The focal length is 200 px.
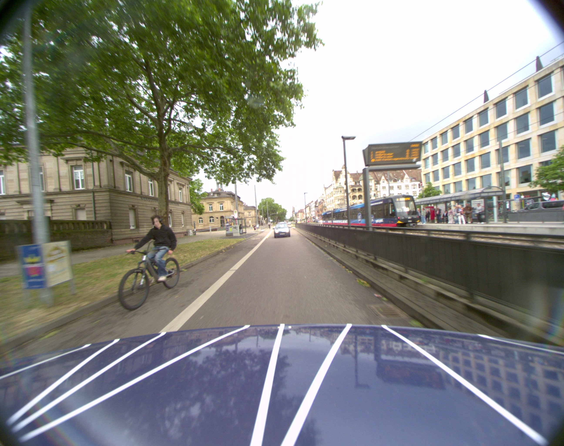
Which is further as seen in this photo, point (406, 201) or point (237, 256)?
point (406, 201)

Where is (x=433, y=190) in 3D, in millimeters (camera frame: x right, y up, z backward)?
(28893, 6716, -37935)

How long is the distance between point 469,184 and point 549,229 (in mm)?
37070

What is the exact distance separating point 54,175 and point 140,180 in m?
6.40

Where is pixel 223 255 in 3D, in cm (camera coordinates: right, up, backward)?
(-329, -167, -1097)

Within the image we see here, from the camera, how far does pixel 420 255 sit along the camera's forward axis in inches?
143

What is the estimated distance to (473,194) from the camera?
53.3 ft

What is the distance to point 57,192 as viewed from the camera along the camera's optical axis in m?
17.9

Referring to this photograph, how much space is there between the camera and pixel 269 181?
15473mm

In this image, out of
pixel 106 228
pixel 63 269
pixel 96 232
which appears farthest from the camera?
pixel 106 228

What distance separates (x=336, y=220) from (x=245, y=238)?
74.0 feet

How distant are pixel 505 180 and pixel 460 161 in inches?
556

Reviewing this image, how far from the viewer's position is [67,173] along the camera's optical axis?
1800cm

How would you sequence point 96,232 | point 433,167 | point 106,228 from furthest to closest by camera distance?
point 433,167 → point 106,228 → point 96,232

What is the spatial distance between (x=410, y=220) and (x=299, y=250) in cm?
1271

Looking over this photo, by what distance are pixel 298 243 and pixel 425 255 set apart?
11.1 metres

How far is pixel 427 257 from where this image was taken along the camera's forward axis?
11.3 feet

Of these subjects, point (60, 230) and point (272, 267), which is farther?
point (60, 230)

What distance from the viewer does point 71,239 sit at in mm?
14573

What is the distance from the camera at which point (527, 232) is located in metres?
10.8

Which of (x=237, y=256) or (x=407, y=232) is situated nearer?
(x=237, y=256)

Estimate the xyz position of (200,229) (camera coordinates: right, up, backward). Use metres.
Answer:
(-25.61, -1.45, -61.01)

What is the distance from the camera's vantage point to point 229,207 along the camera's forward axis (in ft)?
200
